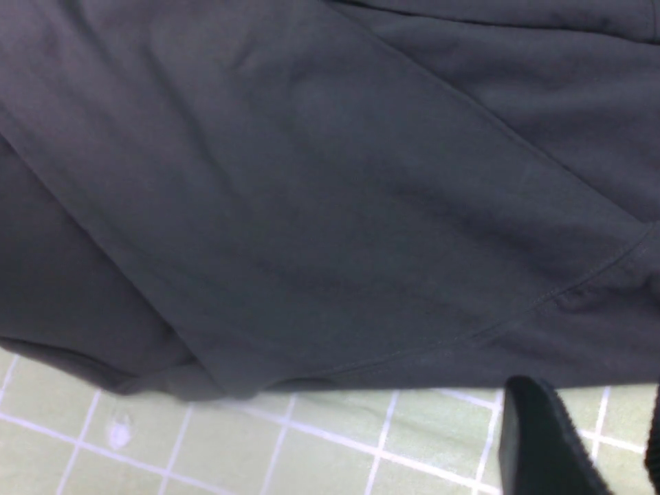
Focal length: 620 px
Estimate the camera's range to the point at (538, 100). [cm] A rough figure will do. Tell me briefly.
The estimated depth of the point at (538, 100) from the camera is 33 centimetres.
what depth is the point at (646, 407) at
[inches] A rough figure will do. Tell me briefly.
The distance between the lens and the point at (646, 407) is 12 inches.
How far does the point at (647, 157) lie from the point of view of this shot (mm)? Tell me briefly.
Looking through the camera, the point at (647, 157) is about 315 millimetres away.
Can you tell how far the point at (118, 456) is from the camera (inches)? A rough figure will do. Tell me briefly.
The point at (118, 456) is at a depth of 13 inches.
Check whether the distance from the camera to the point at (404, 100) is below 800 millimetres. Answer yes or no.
Yes
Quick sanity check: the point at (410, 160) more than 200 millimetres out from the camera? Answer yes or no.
Yes
